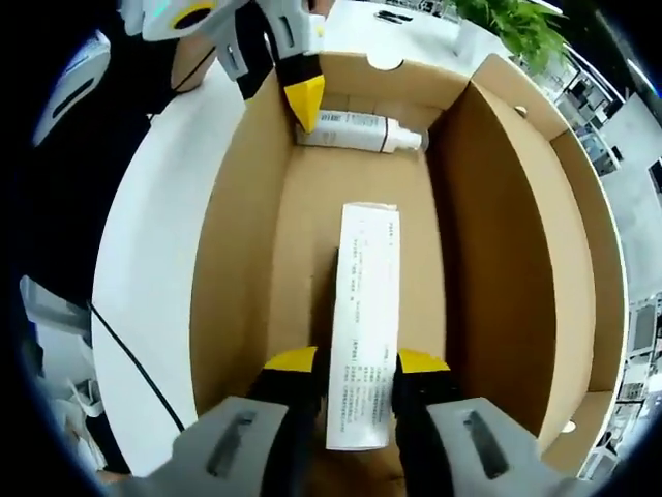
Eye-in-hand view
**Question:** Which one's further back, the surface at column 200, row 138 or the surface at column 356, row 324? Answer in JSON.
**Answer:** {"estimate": "surface at column 200, row 138"}

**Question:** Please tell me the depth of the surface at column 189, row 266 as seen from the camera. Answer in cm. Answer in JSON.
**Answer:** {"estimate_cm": 15.0}

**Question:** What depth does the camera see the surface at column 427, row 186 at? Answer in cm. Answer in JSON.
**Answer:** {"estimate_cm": 18.7}

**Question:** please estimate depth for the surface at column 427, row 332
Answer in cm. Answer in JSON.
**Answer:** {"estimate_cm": 15.0}

